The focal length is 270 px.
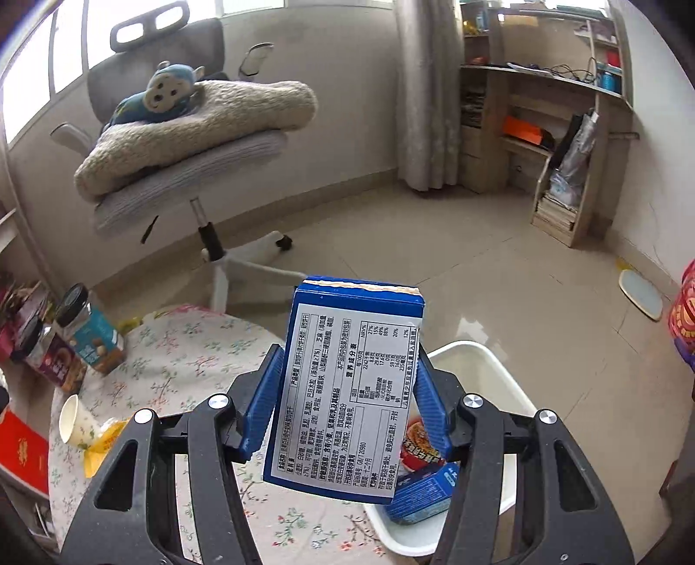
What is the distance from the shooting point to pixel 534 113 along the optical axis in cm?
93.7

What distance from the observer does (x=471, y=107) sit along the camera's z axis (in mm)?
1021

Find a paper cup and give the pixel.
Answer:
(76, 420)

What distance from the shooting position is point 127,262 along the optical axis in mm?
1012

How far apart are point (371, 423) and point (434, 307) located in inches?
26.91

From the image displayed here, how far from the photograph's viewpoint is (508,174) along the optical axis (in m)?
1.341

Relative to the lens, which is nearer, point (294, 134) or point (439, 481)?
point (439, 481)

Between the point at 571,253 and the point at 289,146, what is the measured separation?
4.421ft

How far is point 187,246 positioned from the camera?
1.133 meters

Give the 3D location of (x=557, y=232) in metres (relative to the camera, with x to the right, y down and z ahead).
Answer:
(0.923, -0.227, 0.895)

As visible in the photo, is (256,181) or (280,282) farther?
(256,181)

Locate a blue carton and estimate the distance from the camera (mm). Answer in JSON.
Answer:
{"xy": [424, 496], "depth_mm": 308}

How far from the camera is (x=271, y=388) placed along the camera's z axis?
0.093m

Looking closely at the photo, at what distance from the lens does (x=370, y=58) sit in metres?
0.975

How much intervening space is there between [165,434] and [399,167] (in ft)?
4.723

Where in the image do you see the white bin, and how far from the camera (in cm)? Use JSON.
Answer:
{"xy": [482, 361], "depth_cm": 31.7}

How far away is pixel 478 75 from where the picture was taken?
3.037ft

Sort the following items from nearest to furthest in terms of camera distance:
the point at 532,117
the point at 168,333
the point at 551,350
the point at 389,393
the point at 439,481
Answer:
the point at 389,393, the point at 439,481, the point at 168,333, the point at 551,350, the point at 532,117

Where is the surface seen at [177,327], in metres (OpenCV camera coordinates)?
(-0.313, 0.078, 0.417)

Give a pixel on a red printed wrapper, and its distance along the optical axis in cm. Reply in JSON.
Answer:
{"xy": [419, 448], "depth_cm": 38.0}

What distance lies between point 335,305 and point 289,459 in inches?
2.77
